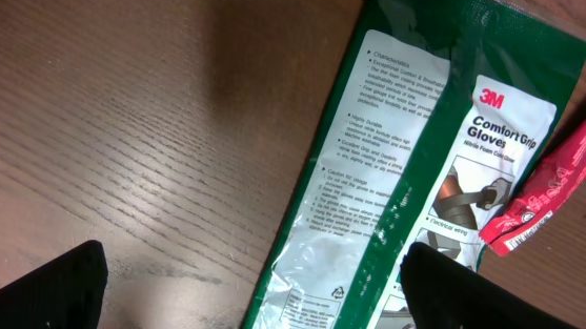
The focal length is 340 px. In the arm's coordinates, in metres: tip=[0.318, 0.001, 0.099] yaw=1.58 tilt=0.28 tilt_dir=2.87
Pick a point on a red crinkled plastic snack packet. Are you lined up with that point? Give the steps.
Red crinkled plastic snack packet: pixel (557, 178)
Where the gripper would land: (235, 162)
Offset right in the picture ≈ 0.190 m
Offset up in the picture ≈ -0.006 m
Picture right, in the arm's axes = (cos(yaw), sin(yaw)) = (cos(1.58), sin(1.58)) = (-0.009, 1.000)
Picture up, in the arm's axes = (-sin(yaw), cos(yaw)) = (-1.000, -0.009)
Move = offset right × picture right + offset up × picture up = 0.190 × (-0.009, 1.000) + (-0.006) × (-1.000, -0.009) = (0.004, 0.190) m
New position = tip + move = (0.318, 0.001) + (0.004, 0.190) = (0.322, 0.191) m
Distance to move = √(0.004² + 0.190²) = 0.190 m
Lined up (within 0.02 m)? 0.190 ≥ 0.02, so no
